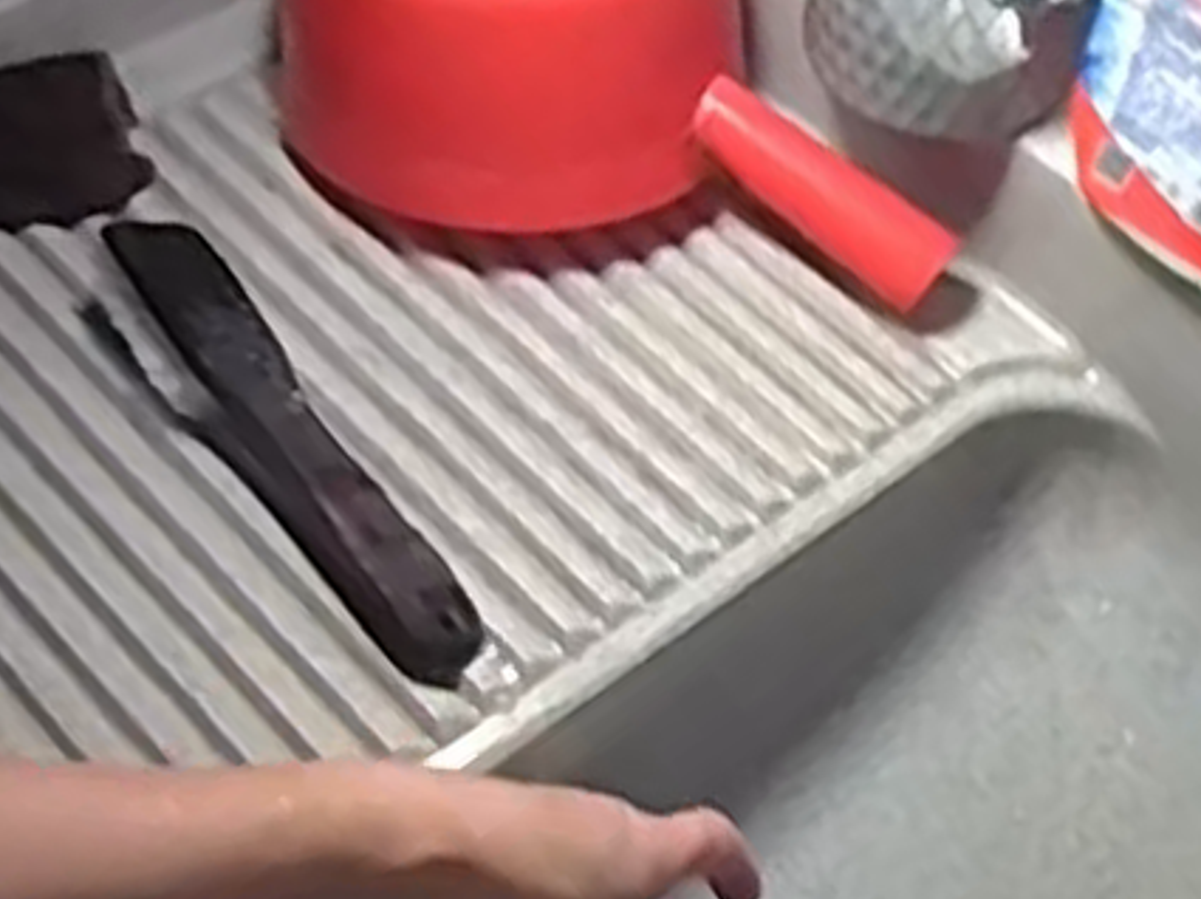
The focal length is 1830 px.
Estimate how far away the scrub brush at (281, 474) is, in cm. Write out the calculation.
Edges: (118, 219), (459, 686)
True size parallel to the image plane ≈ 19.9 cm
Size in the image = sqrt((459 - 118)^2 + (686 - 219)^2) = 578 px
Depth = focal length * true size / size in the image = 1830 * 19.9 / 578 = 63.0 cm
